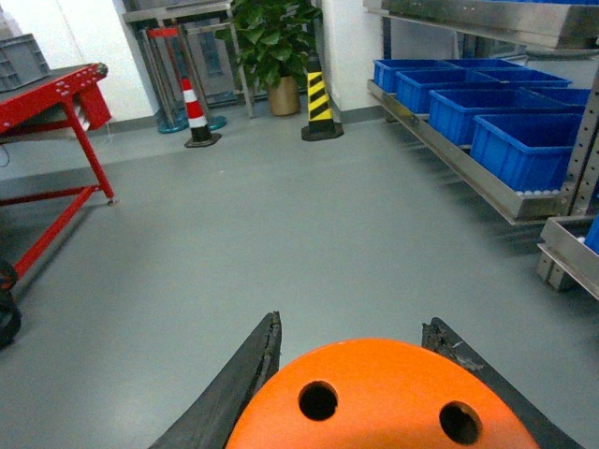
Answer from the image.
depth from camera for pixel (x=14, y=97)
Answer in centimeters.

about 174.2cm

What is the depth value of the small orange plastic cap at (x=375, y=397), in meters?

about 0.063m

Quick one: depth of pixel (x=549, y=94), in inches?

about 79.0in

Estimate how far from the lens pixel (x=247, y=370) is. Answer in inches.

about 3.1in

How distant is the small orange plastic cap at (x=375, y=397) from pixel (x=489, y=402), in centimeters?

about 2.0cm

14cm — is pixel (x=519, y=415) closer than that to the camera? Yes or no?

yes

